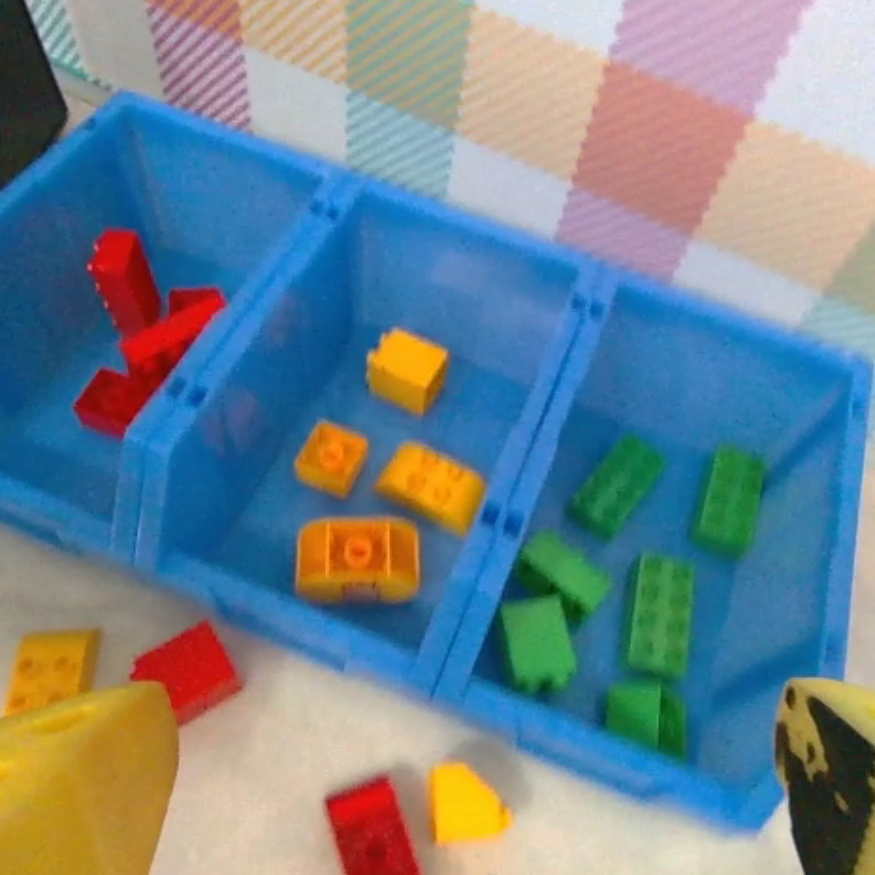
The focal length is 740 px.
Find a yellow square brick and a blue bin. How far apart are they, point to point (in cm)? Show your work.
Yellow square brick: at (55, 663), depth ≈ 35.1 cm
Blue bin: at (674, 371), depth ≈ 43.4 cm
Offset in the image plane ≈ 35.1 cm
Depth offset = 43.4 - 35.1 = 8.3 cm
Distance = √(offset in the image plane² + depth offset²) = √(35.1² + 8.3²) = 36.1 cm
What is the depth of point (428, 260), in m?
0.438
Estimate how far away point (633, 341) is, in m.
0.426
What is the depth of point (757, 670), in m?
0.352
